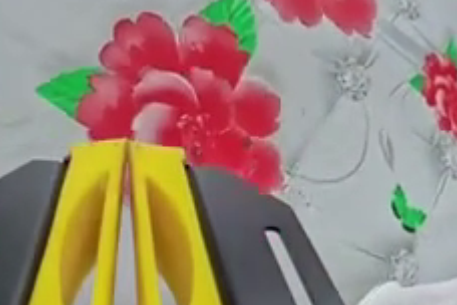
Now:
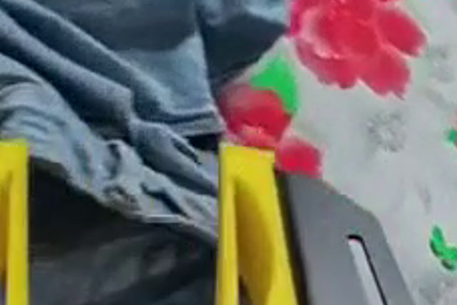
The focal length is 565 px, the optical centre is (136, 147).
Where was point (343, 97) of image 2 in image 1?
[306, 35]
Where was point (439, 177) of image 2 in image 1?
[403, 128]
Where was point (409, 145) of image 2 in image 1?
[373, 92]
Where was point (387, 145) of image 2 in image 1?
[350, 92]
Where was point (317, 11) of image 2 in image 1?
out of view
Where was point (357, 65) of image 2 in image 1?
out of view
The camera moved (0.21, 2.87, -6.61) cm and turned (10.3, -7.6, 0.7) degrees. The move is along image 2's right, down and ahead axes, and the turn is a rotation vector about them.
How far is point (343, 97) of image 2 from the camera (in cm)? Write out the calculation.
Same point in image 1: (306, 35)
Lens distortion: too large to triangulate
Depth by eye ≈ 44.8 cm
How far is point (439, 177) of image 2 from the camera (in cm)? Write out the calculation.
Same point in image 1: (403, 128)
Lens distortion: too large to triangulate
Depth by eye ≈ 45.4 cm
